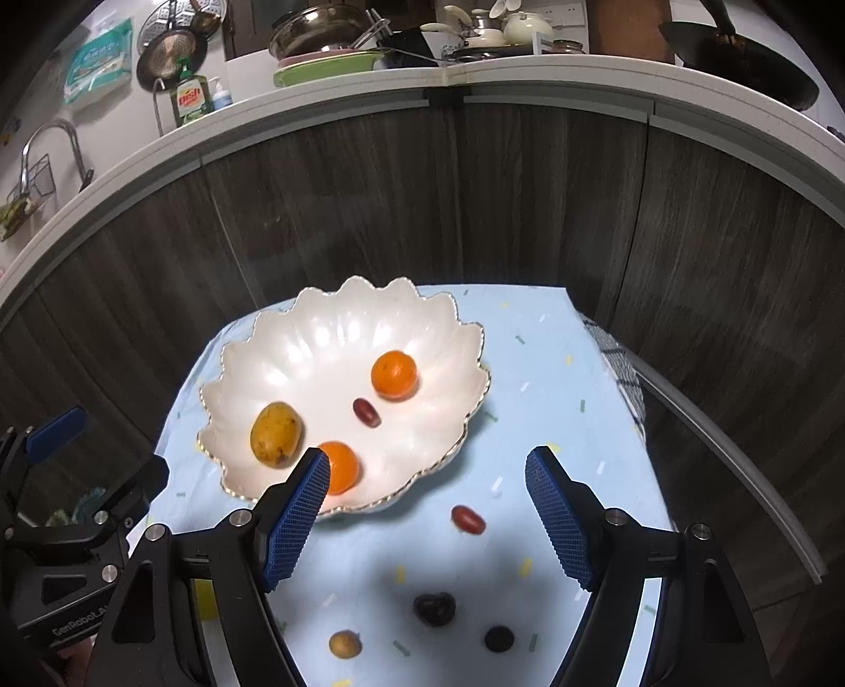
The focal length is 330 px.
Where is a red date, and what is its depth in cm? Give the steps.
Pixel: (366, 412)
Opposite edges: (354, 400), (378, 426)
Size in pixels = sqrt((378 - 354)**2 + (426 - 400)**2) = 35 px
Real size ~ 3.4 cm
Depth = focal length * real size / size in pixels = 330 * 3.4 / 35 = 32.1 cm
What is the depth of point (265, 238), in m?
0.461
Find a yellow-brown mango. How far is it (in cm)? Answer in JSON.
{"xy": [275, 434], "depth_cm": 26.5}
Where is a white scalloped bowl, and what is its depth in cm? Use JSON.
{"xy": [317, 339], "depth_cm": 37.7}
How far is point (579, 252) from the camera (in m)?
0.410
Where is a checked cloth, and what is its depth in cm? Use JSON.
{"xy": [618, 365], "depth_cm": 33.1}
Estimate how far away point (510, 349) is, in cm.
36.5
